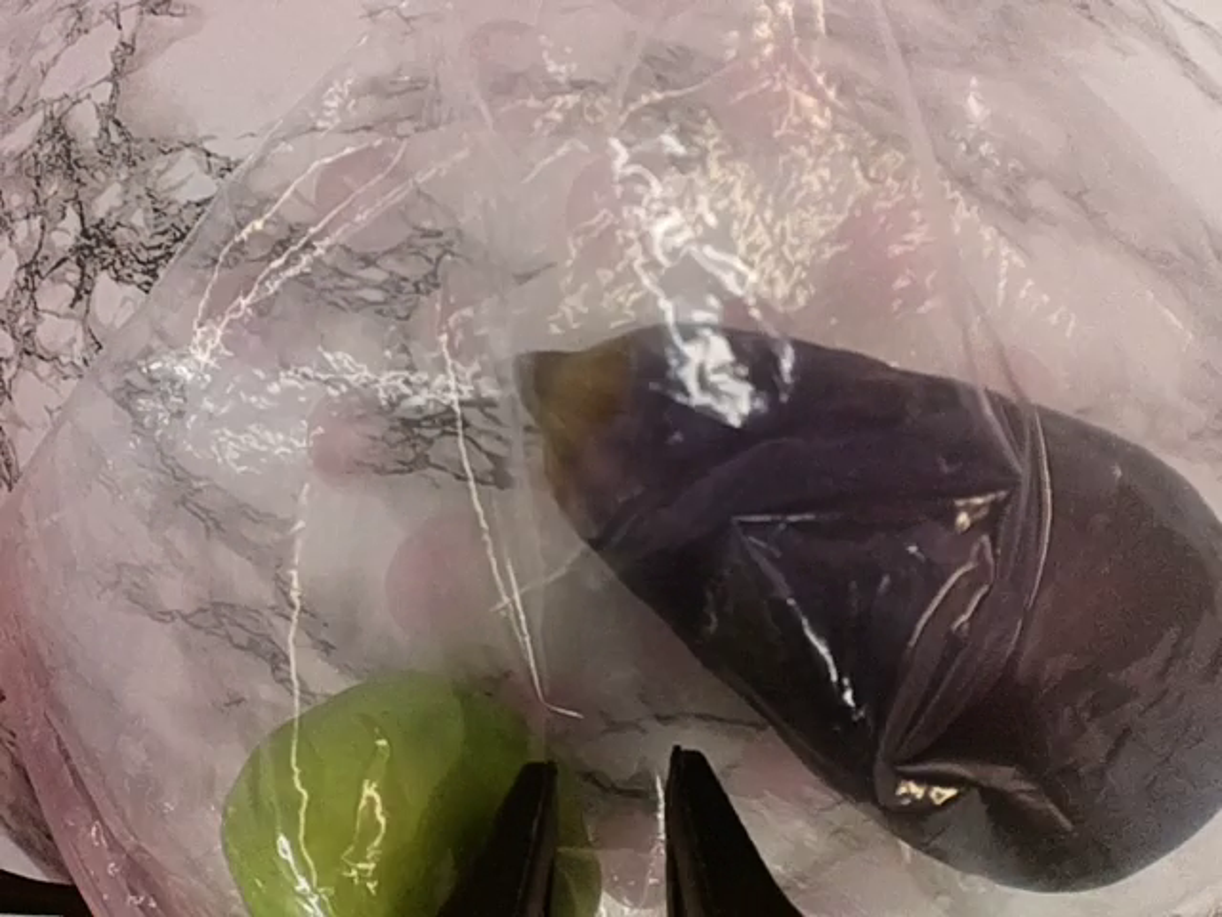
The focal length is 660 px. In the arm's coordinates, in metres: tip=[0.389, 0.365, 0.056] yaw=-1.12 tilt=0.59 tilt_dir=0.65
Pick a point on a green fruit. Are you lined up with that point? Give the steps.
Green fruit: at (363, 807)
Where the gripper would land: (633, 711)
Error right in the image ≈ -0.038 m
Error up in the image ≈ -0.005 m
Image right, in the arm's axes = (cos(yaw), sin(yaw)) = (cos(-1.12), sin(-1.12)) = (0.436, -0.900)
Image up, in the arm's axes = (-sin(yaw), cos(yaw)) = (0.900, 0.436)
Move = error right × image right + error up × image up = -0.038 × (0.436, -0.900) + (-0.005) × (0.900, 0.436) = (-0.021, 0.032) m
Target = tip + move = (0.389, 0.365) + (-0.021, 0.032) = (0.368, 0.397) m
Distance to move = √((-0.021)² + 0.032²) = 0.038 m
Lined up (within 0.02 m)? 0.038 ≥ 0.02, so no
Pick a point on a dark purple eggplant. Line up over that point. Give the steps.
Dark purple eggplant: at (957, 587)
Where the gripper would land: (633, 711)
Error right in the image ≈ 0.070 m
Error up in the image ≈ 0.026 m
Image right, in the arm's axes = (cos(yaw), sin(yaw)) = (cos(-1.12), sin(-1.12)) = (0.436, -0.900)
Image up, in the arm's axes = (-sin(yaw), cos(yaw)) = (0.900, 0.436)
Move = error right × image right + error up × image up = 0.070 × (0.436, -0.900) + 0.026 × (0.900, 0.436) = (0.054, -0.052) m
Target = tip + move = (0.389, 0.365) + (0.054, -0.052) = (0.443, 0.313) m
Distance to move = √(0.054² + (-0.052)²) = 0.075 m
Lined up before the move (within 0.02 m)? 0.075 ≥ 0.02, so no
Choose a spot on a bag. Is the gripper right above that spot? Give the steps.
Bag: at (617, 392)
Where the gripper would land: (633, 711)
Error right in the image ≈ -0.003 m
Error up in the image ≈ 0.070 m
Image right, in the arm's axes = (cos(yaw), sin(yaw)) = (cos(-1.12), sin(-1.12)) = (0.436, -0.900)
Image up, in the arm's axes = (-sin(yaw), cos(yaw)) = (0.900, 0.436)
Move = error right × image right + error up × image up = -0.003 × (0.436, -0.900) + 0.070 × (0.900, 0.436) = (0.062, 0.033) m
Target = tip + move = (0.389, 0.365) + (0.062, 0.033) = (0.451, 0.398) m
Distance to move = √(0.062² + 0.033²) = 0.070 m
Lined up (within 0.02 m)? 0.070 ≥ 0.02, so no
